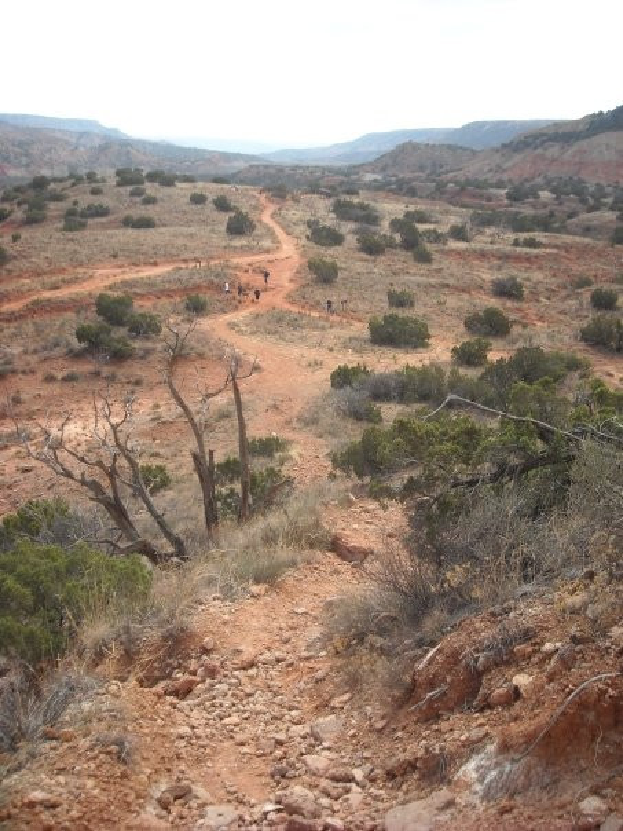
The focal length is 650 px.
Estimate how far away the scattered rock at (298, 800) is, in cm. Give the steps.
Edge pixels: (280, 803), (318, 803)
True size ~ 18.0 cm
Size in pixels = 318 - 280 = 38 px
Distance from the camera = focal length * true size / size in pixels = 650 * 18.0 / 38 = 307.9 cm
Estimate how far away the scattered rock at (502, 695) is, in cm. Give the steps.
Edge pixels: (487, 703), (516, 691)
True size ~ 14.4 cm
Size in pixels = sqrt((516 - 487)**2 + (703 - 691)**2) = 31 px
Distance from the camera = focal length * true size / size in pixels = 650 * 14.4 / 31 = 301.9 cm
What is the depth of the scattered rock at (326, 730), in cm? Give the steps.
Edge pixels: (309, 728), (342, 728)
True size ~ 18.6 cm
Size in pixels = 342 - 309 = 33 px
Distance from the camera = focal length * true size / size in pixels = 650 * 18.6 / 33 = 366.4 cm
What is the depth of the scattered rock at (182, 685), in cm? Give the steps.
Edge pixels: (168, 696), (196, 676)
True size ~ 22.0 cm
Size in pixels = sqrt((196 - 168)**2 + (696 - 676)**2) = 34 px
Distance from the camera = focal length * true size / size in pixels = 650 * 22.0 / 34 = 420.6 cm
